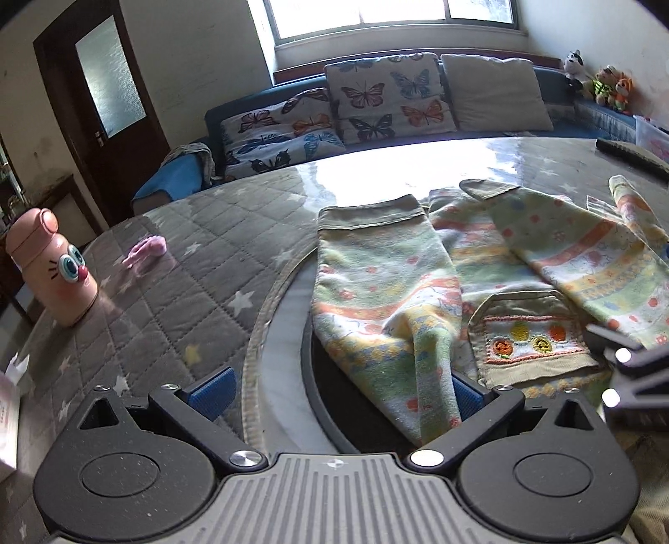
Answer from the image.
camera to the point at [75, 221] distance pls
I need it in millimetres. 1859 mm
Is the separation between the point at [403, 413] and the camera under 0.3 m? Yes
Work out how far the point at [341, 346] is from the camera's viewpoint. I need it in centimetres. 18.2 cm
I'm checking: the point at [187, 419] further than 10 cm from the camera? No
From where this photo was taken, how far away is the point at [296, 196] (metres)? 0.369 m
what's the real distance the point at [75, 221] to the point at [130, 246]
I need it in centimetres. 242.9 cm
